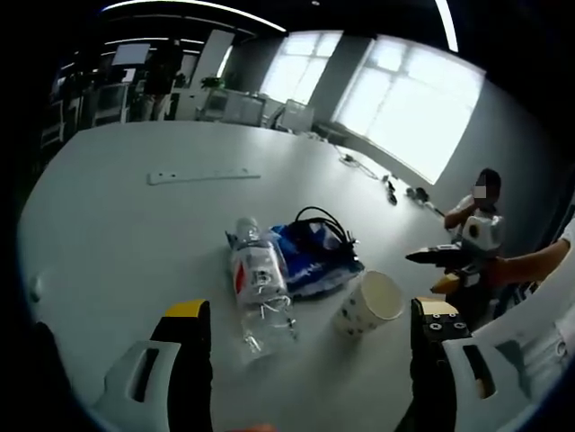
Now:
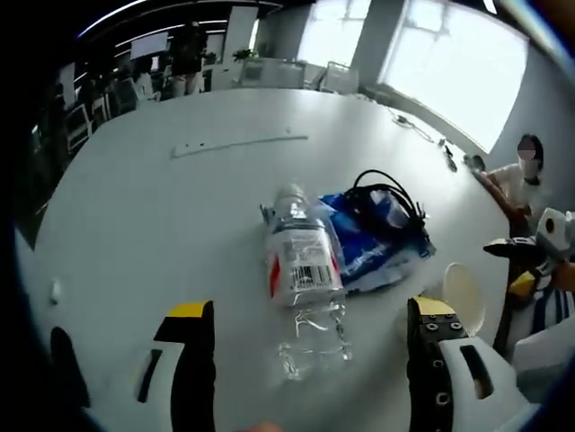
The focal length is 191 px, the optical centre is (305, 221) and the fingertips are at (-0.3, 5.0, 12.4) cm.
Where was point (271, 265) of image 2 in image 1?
[237, 271]
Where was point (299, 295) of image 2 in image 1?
[262, 287]
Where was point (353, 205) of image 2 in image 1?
[295, 235]
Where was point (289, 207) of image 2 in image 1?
[248, 232]
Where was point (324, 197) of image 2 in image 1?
[273, 228]
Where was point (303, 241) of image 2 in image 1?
[259, 255]
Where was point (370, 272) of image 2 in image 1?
[309, 283]
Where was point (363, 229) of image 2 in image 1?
[302, 251]
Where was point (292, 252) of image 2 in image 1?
[252, 261]
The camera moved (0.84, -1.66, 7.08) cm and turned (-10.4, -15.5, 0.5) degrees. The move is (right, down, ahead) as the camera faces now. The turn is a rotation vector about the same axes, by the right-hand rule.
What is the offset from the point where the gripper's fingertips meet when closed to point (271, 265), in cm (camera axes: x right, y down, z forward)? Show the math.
Match in image 1: (237, 271)
Lens distortion: small
With the camera's turn undone = (237, 271) rotated by (10.4, 15.5, -0.5) degrees = (293, 234)
Shift in y = 234 - 265 = -31 px
Pixels from centre = 234 - 221 = 13 px
Depth = (focal length * move down - pixels from centre * move ahead) / shift = (191 * (-1.66) - 13 * 7.08) / (-31) = (-317.06 - 92.04) / (-31) = -409.1 / (-31) = 13.2 cm
Right of the camera = (x - centre x) * depth / focal length = (271 - 305) * 13.2 / 191 = -2.3 cm
Down from the camera = (y - centre y) * depth / focal length = (265 - 221) * 13.2 / 191 = 3.0 cm
Offset = (right, down, depth) - fingertips = (-2.3, 3.0, 13.2) - (-0.3, 5.0, 12.4) = (-2.0, -2.0, 0.8) cm
Between the fingers? no
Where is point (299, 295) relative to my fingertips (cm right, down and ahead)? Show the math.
Match in image 1: (262, 287)
Lens distortion: small
With the camera's turn undone = (262, 287) rotated by (10.4, 15.5, -0.5) degrees = (316, 249)
Shift in y = 249 - 295 = -46 px
Pixels from centre = 249 - 221 = 28 px
Depth = (focal length * move down - pixels from centre * move ahead) / shift = (191 * (-1.66) - 28 * 7.08) / (-46) = (-317.06 - 198.24) / (-46) = -515.3 / (-46) = 11.2 cm
Right of the camera ~ -0.4 cm
Down from the camera ~ 4.5 cm
Offset = (right, down, depth) - fingertips = (-0.4, 4.5, 11.2) - (-0.3, 5.0, 12.4) = (-0.1, -0.5, -1.2) cm
Between the fingers? yes
